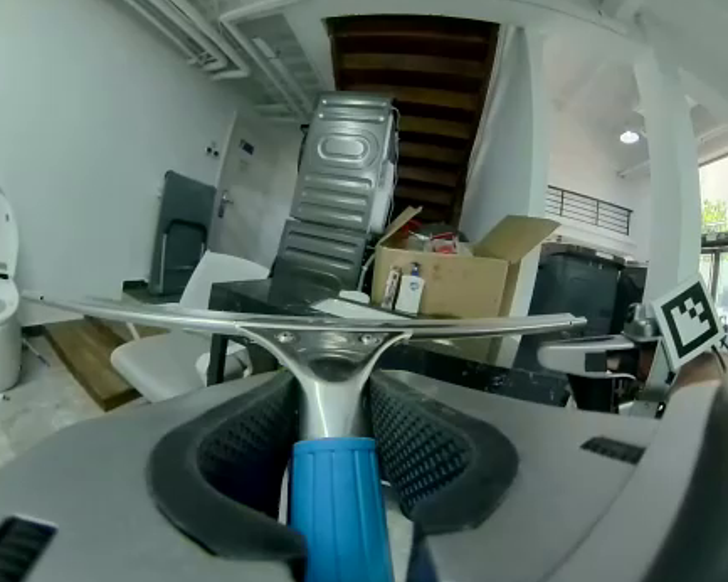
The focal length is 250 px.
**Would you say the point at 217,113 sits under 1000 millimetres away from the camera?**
no

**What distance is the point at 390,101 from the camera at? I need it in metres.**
1.252 metres

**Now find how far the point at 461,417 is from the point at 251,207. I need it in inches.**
144.8 inches

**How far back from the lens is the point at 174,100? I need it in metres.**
1.493 metres

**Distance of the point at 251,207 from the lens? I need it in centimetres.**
316.9 centimetres

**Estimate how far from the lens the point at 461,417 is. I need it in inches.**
2.8 inches

